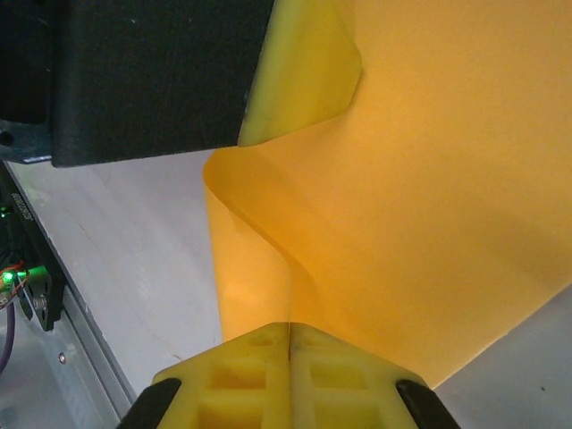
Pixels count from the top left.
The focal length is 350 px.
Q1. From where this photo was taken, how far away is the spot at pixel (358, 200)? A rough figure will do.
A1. Depth: 10 centimetres.

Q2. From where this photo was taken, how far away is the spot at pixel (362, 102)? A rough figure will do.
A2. Depth: 10 centimetres.

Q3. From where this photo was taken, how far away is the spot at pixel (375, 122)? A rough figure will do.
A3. Depth: 9 centimetres.

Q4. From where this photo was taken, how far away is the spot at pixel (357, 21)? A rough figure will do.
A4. Depth: 9 centimetres.

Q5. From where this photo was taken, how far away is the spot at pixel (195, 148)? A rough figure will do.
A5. Depth: 7 centimetres.

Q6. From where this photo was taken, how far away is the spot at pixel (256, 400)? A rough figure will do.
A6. Depth: 6 centimetres.

